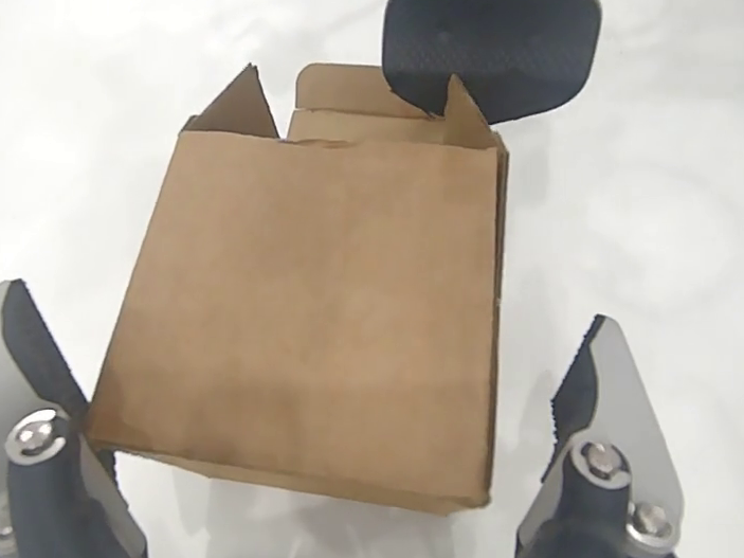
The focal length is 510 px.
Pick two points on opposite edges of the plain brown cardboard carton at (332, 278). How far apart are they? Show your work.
Physical span ≈ 7.7 cm
Edges: (140, 248), (498, 305)
Span in the image = sqrt((498 - 140)^2 + (305 - 248)^2) = 363 px
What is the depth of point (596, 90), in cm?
22.3
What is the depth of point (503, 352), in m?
0.178
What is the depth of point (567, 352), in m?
0.176
